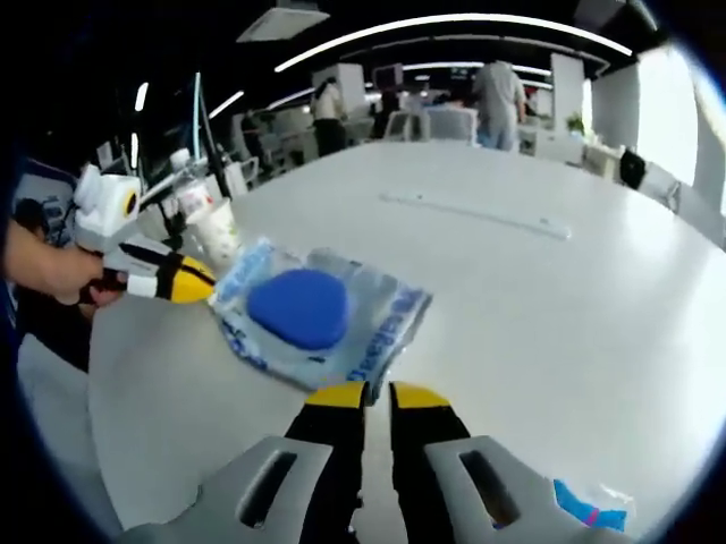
Which of the surface at (406, 389) and the surface at (503, 186) is at the front, depth-wise? Reply in plain English.

The nearer one is the surface at (406, 389).

Which one's nearer, the surface at (522, 430) or the surface at (343, 172)? Reply in plain English.

Looks like the surface at (522, 430).

At what distance from the camera does the surface at (290, 133) appear? Reply in plain English.

400.7 centimetres, roughly.

Give an estimate of the distance between the surface at (343, 172) and the surface at (362, 99). Reply in plain English.

I get 484.7 centimetres.

Distance of the surface at (477, 427) from the lens? Reply in plain English.

It's roughly 11.1 centimetres from the lens.

